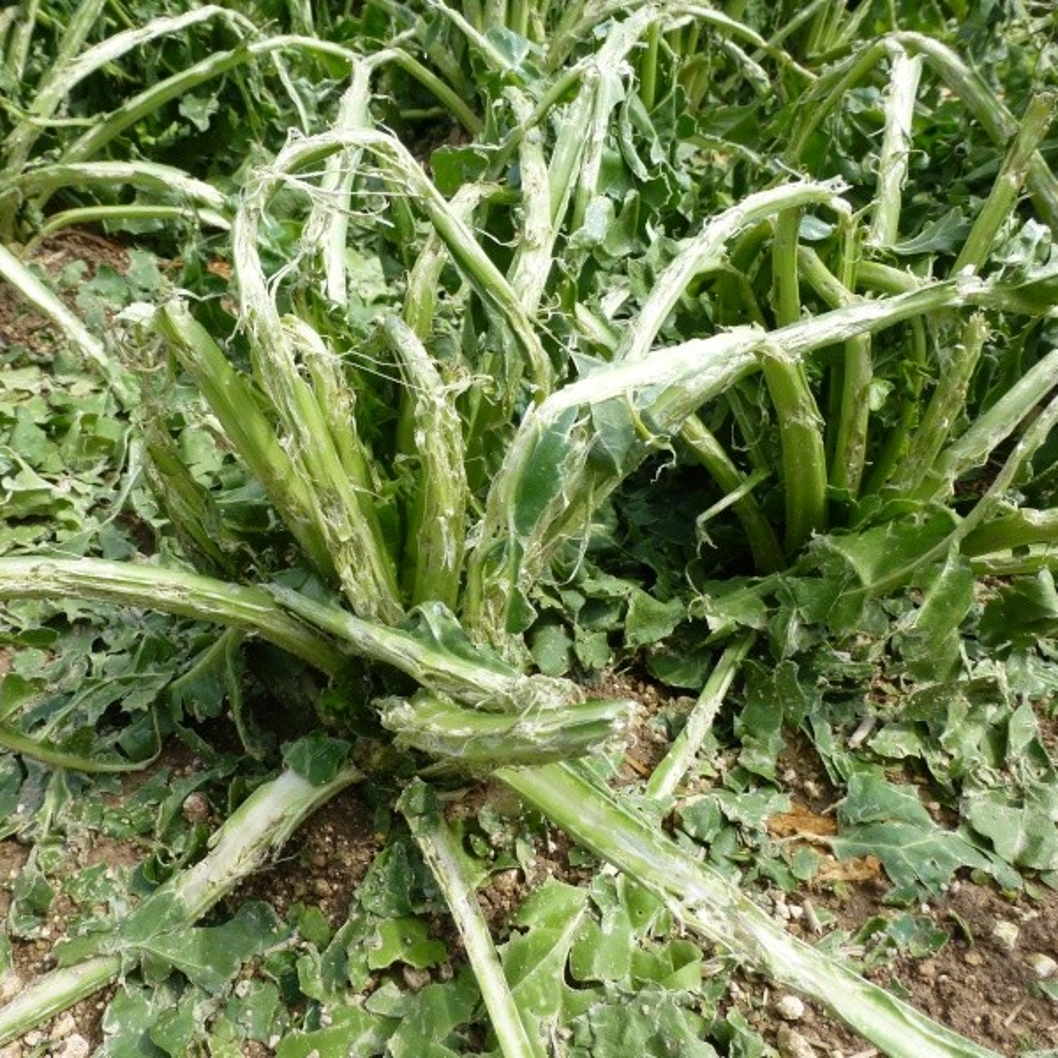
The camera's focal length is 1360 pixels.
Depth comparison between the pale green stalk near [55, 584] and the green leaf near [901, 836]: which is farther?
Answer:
green leaf
